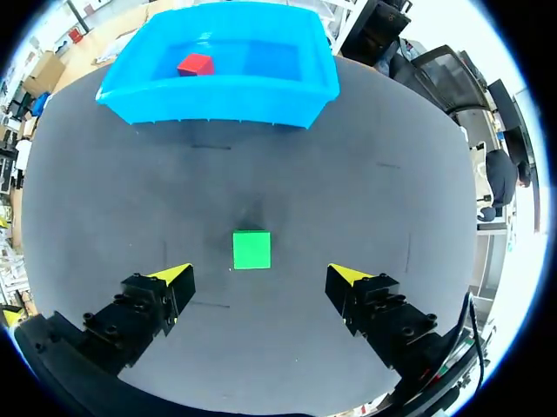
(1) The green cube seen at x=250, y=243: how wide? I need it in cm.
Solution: Just about 2.9cm.
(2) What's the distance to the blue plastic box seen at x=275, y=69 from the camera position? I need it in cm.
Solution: 18.3cm or so.
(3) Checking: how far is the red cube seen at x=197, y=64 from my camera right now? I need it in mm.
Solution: Depth: 144mm.
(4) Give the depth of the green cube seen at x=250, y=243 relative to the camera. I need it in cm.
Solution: About 13.7cm from the camera.
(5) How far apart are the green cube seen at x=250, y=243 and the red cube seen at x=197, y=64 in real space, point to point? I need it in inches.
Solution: My estimate is 7.4in.
